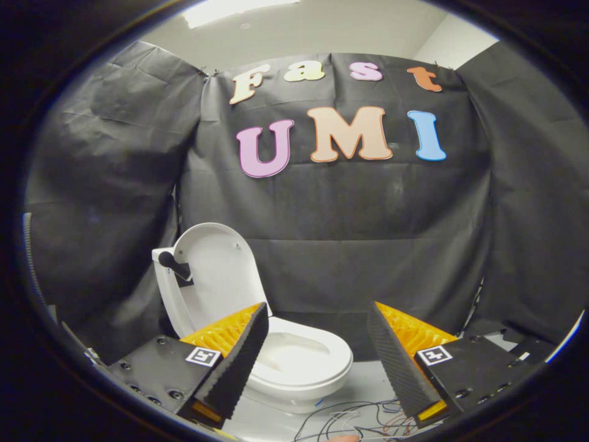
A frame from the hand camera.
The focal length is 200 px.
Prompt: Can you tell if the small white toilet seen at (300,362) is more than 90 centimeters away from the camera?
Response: No

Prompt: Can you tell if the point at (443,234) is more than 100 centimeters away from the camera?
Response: No

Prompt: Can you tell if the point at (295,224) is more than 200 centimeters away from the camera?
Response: No

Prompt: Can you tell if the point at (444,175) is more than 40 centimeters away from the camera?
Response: Yes

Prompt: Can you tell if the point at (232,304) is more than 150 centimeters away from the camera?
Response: No

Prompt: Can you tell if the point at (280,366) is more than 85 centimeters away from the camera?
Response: No

